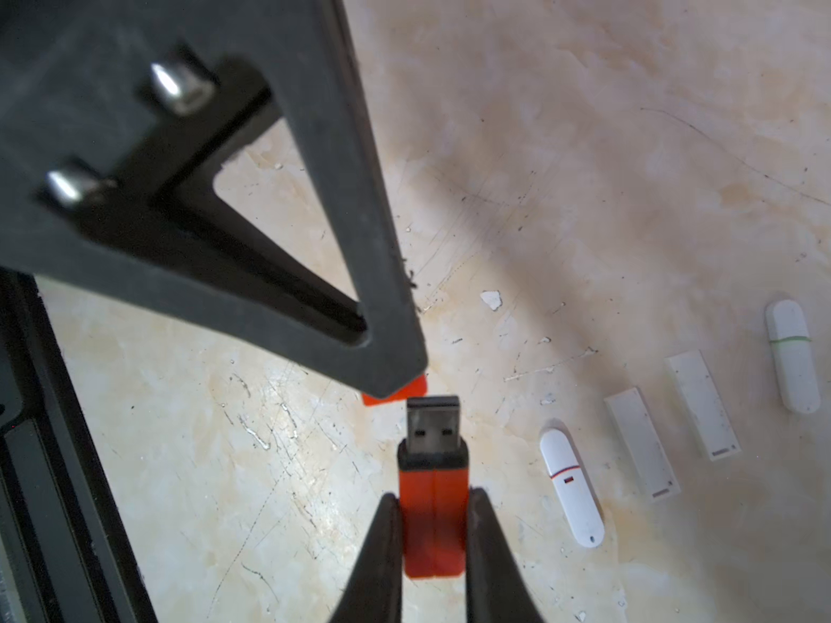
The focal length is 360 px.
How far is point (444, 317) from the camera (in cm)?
22.6
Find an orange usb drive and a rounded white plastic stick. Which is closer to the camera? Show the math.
Orange usb drive: pixel (432, 449), depth ≈ 8.3 cm
Rounded white plastic stick: pixel (787, 325), depth ≈ 20.7 cm
Depths: 8.3 < 20.7
Closer to the camera: orange usb drive
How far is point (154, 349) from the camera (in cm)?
23.4
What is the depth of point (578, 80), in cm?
24.6
